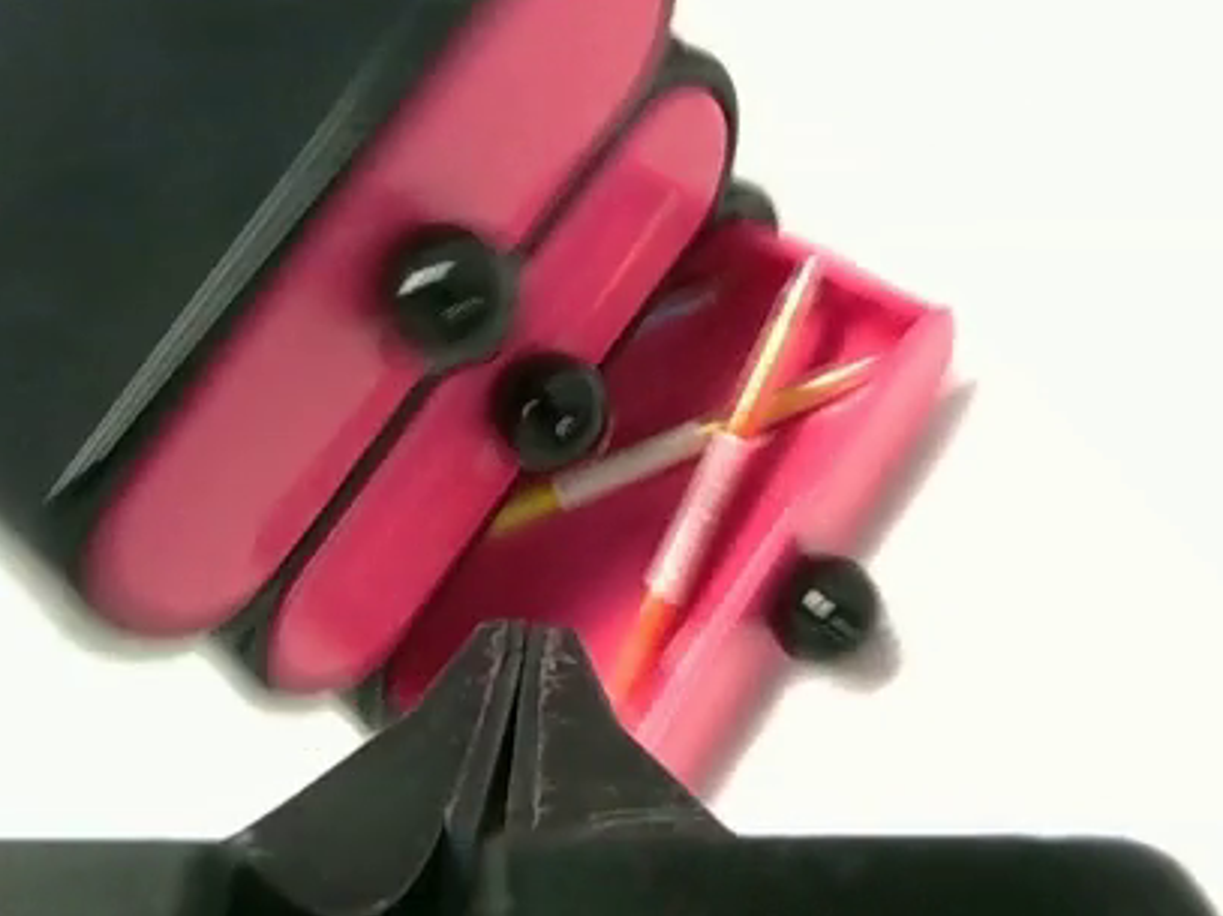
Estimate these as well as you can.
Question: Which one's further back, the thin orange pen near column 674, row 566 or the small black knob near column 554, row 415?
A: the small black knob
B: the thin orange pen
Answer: B

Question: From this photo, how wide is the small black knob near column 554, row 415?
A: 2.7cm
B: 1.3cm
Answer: A

